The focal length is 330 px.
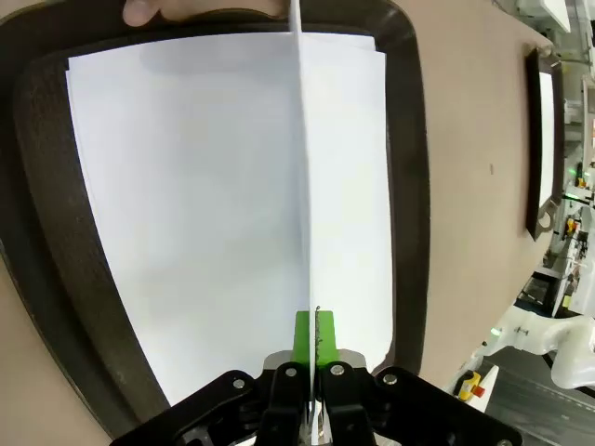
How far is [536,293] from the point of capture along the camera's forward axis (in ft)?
7.76

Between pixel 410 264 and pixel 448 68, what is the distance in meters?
0.21

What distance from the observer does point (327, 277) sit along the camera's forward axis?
255mm

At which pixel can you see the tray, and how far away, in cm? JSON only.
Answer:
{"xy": [411, 196], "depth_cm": 27.5}

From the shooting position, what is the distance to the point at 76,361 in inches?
5.69

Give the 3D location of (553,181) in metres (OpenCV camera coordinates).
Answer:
(0.644, -0.148, 0.684)

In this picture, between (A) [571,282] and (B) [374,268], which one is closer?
(B) [374,268]

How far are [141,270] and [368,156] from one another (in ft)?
0.59

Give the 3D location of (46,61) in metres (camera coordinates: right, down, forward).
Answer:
(-0.121, -0.084, 0.108)

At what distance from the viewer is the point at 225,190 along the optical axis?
18.7 cm

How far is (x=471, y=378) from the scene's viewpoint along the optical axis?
39.59 inches

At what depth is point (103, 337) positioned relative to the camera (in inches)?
6.29

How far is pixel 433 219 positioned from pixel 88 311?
320 mm

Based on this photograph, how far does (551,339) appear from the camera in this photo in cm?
74.9

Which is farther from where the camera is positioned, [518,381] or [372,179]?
[518,381]

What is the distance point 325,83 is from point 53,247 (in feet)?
0.63

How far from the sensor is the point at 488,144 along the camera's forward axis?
39.4 cm
